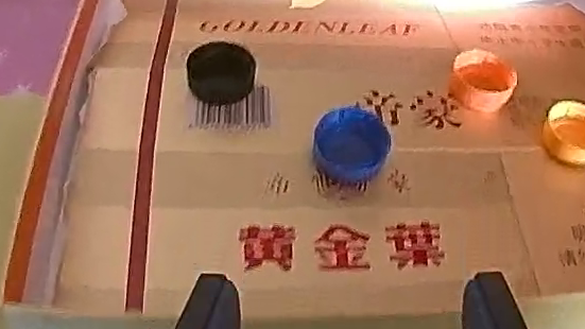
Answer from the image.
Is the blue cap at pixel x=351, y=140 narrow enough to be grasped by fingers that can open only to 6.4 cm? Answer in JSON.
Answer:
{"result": true}
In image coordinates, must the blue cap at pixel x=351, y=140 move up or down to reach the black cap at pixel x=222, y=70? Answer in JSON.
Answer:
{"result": "up"}
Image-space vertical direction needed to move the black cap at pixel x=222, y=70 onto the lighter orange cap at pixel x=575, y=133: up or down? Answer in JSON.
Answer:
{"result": "down"}
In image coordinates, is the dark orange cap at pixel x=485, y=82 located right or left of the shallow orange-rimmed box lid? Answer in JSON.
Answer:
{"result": "right"}
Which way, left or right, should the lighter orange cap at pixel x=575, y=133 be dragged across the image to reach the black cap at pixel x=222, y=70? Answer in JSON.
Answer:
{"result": "left"}
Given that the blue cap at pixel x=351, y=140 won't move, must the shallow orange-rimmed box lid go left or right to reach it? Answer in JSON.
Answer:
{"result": "right"}
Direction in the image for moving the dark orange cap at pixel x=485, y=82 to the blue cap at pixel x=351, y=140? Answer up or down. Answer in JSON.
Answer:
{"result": "down"}
